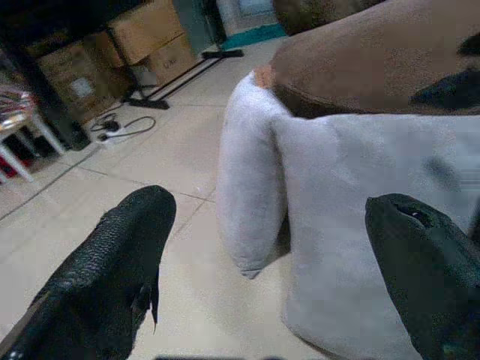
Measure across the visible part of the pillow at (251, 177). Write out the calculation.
Physical span ≈ 43.5 cm
Endpoints: (249, 277), (254, 79)
Apparent span = sqrt((254 - 249)^2 + (277 - 79)^2) = 198 px
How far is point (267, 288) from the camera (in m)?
0.671
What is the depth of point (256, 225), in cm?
63.1
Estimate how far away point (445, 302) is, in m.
0.066
